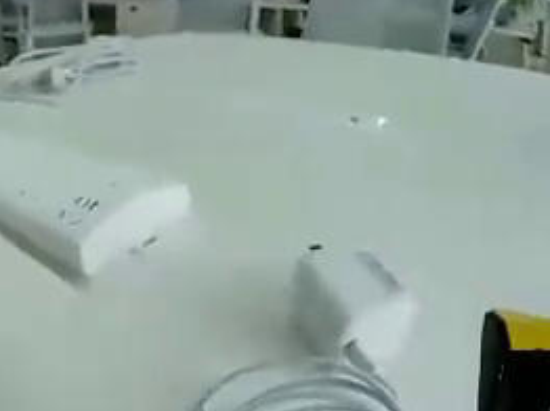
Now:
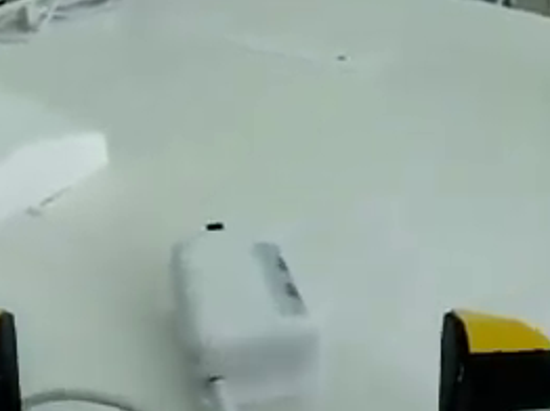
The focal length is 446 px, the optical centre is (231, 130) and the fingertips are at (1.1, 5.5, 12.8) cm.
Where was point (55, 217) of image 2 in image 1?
[157, 254]
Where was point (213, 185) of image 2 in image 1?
[283, 223]
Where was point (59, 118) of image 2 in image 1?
[136, 170]
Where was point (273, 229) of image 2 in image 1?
[361, 244]
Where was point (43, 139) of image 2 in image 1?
[147, 188]
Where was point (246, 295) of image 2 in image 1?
[363, 284]
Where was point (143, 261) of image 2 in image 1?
[249, 281]
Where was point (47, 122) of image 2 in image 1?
[129, 174]
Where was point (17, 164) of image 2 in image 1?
[131, 210]
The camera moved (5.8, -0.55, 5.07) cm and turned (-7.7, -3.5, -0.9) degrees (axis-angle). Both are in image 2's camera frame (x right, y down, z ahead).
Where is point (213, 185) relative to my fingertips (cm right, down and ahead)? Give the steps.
Same point in image 1: (283, 223)
Lens distortion: small
With the camera's turn undone = (283, 223) rotated by (7.7, 3.5, 0.9) degrees = (309, 163)
Shift in x = 309 - 213 = 96 px
Pixels from centre = 309 - 231 = 78 px
Depth = (focal length * move right - pixels from centre * move ahead) / shift = (446 * 5.8 - 78 * 5.07) / 96 = (2586.8 - 395.46) / 96 = 2191.34 / 96 = 22.8 cm
Right of the camera = (x - centre x) * depth / focal length = (213 - 231) * 22.8 / 446 = -0.9 cm
Down from the camera = (y - centre y) * depth / focal length = (185 - 130) * 22.8 / 446 = 2.8 cm
From the fingertips = (right, down, depth) - fingertips = (-0.9, 2.8, 22.8) - (1.1, 5.5, 12.8) = (-2.0, -2.7, 10.0) cm
Would closing now pinch that exact spot? no
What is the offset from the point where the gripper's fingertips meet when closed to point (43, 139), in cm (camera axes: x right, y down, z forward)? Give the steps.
Same point in image 1: (147, 188)
Lens distortion: too large to triangulate
Estimated depth ≈ 20.8 cm
Right of the camera ≈ -9.4 cm
Down from the camera ≈ 0.5 cm
From the fingertips = (right, down, depth) - fingertips = (-9.4, 0.5, 20.8) - (1.1, 5.5, 12.8) = (-10.5, -5.0, 8.0) cm
Would closing now pinch that exact spot? no
